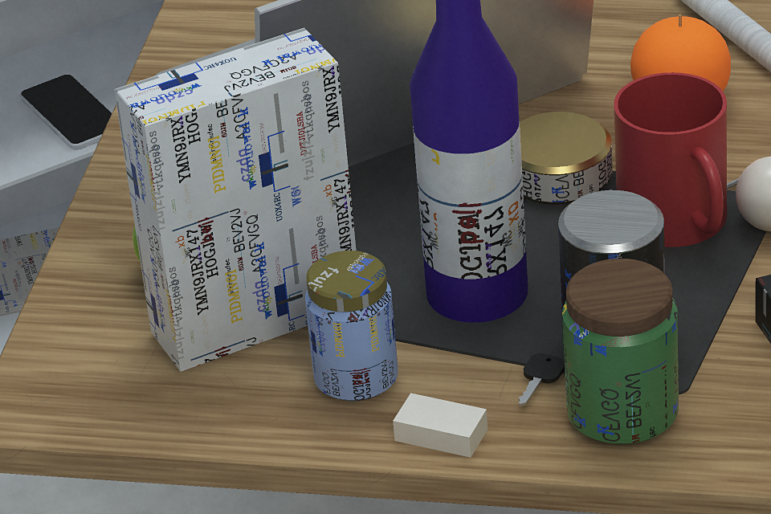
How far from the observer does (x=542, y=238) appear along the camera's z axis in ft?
7.12

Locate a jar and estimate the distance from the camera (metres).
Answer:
(351,326), 1.984 metres

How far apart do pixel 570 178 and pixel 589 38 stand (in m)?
0.18

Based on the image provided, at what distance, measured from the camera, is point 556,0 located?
2.26 meters

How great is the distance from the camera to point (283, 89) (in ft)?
6.49

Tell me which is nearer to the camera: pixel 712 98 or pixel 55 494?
pixel 712 98

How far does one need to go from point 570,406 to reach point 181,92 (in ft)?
1.14

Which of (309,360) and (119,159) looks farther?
(119,159)

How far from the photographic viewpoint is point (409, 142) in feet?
7.50

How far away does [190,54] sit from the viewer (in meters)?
2.42

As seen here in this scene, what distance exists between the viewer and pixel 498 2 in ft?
7.31

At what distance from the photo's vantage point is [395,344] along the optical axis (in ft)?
6.66

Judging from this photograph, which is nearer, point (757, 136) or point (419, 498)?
point (419, 498)

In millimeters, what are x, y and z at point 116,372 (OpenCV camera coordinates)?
(-197, 84, 2078)

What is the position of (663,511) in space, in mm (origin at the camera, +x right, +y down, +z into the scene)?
(190, 174, 1944)

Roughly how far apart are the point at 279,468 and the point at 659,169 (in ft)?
1.22

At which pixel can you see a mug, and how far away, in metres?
[675,152], 2.097 metres

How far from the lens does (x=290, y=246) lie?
80.88 inches

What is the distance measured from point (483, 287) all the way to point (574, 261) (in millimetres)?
105
